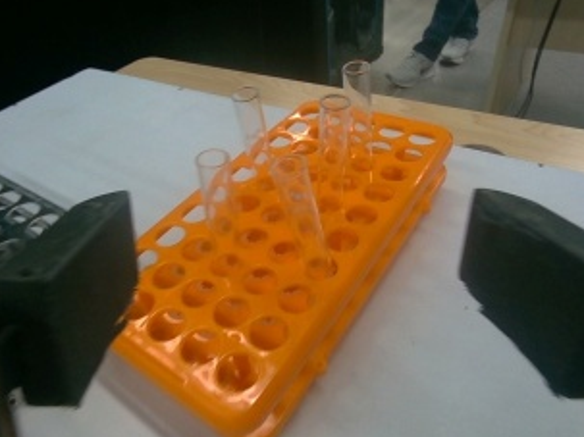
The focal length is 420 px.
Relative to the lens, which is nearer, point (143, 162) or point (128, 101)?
point (143, 162)

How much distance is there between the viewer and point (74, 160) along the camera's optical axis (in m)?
0.41

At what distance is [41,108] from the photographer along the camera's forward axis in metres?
0.52

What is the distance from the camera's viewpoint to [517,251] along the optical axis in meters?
0.08

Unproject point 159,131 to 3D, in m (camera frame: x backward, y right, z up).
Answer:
(-0.441, -0.143, 0.093)

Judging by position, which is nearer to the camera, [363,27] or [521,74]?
[521,74]

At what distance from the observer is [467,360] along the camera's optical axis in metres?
0.22

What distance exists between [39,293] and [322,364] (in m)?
0.17

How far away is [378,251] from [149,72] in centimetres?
51.7

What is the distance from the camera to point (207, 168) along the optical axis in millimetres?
178

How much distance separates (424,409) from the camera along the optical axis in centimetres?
20.7

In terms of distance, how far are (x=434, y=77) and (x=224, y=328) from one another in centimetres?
196.5

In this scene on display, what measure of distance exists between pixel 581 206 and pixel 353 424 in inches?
8.81

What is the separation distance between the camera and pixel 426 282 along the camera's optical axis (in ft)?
0.87

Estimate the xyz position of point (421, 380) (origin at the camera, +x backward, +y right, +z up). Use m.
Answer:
(-0.218, 0.066, -0.083)

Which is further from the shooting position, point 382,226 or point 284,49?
point 284,49

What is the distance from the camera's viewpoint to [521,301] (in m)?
0.08
